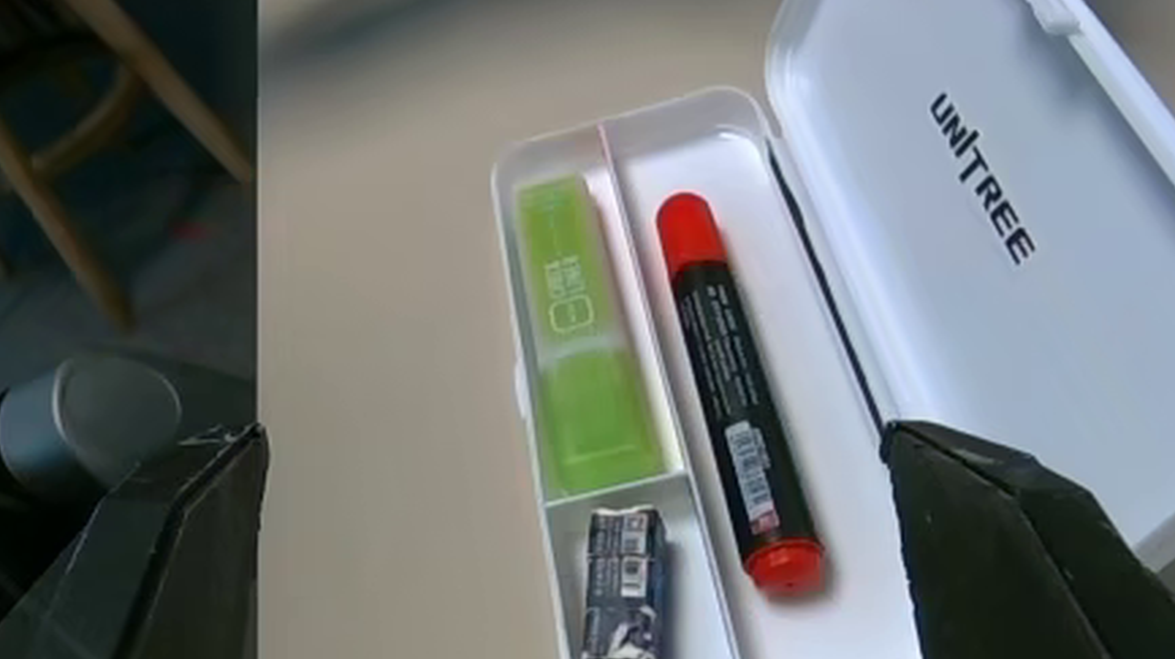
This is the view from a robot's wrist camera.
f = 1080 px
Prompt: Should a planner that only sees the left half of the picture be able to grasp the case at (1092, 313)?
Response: No.

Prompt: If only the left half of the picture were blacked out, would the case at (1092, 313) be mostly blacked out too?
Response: No.

